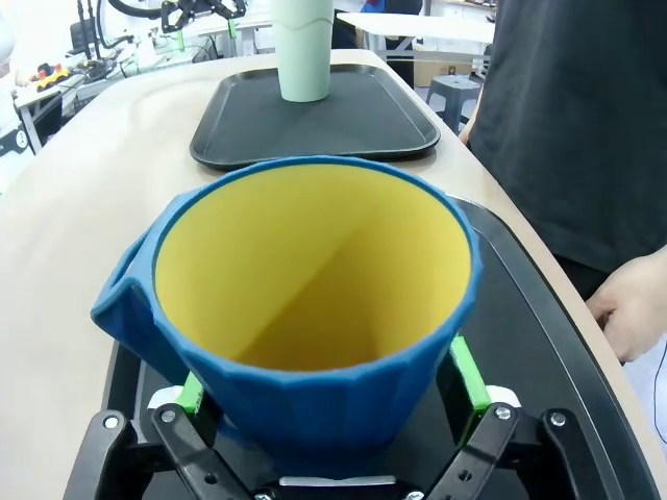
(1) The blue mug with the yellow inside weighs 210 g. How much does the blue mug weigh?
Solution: 210 g
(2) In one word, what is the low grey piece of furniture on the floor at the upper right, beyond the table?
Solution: Stool
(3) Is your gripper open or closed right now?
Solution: My gripper is open, with its fingers spread apart.
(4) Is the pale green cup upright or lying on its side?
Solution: It looks upright.
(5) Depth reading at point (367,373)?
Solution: approximately 66 millimeters
